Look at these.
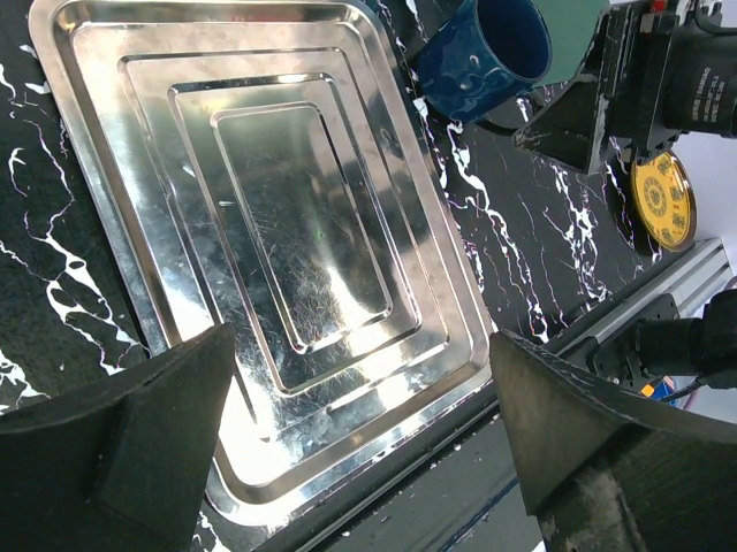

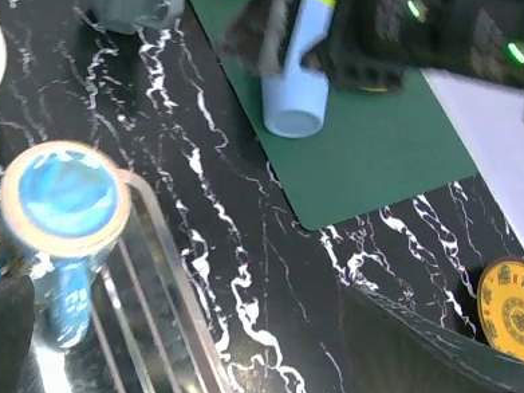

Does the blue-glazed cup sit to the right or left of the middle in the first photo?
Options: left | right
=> right
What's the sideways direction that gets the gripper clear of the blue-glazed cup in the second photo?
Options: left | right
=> right
